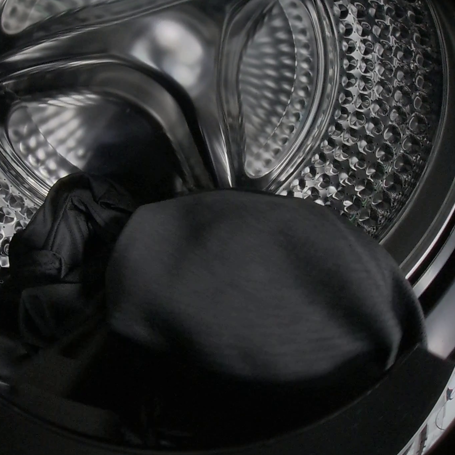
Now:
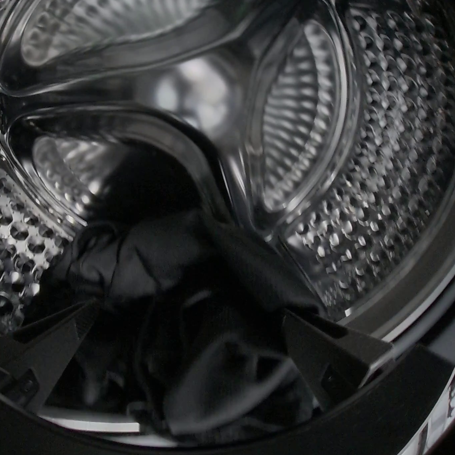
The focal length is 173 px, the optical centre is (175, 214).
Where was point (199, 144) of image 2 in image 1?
[174, 98]
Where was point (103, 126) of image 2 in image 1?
[77, 85]
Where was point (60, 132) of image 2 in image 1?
[35, 96]
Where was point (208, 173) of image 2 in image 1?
[185, 130]
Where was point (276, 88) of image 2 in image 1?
[253, 48]
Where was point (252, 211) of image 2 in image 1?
[233, 176]
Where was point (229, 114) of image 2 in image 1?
[206, 69]
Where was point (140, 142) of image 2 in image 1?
[114, 98]
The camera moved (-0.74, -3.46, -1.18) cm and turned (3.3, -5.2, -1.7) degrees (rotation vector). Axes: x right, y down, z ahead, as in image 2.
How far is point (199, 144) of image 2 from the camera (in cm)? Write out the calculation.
In image 1: (174, 98)
Lens distortion: too large to triangulate
Estimated depth ≈ 17.4 cm
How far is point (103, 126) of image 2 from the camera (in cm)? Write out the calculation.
In image 1: (77, 85)
Lens distortion: too large to triangulate
Estimated depth ≈ 16.6 cm
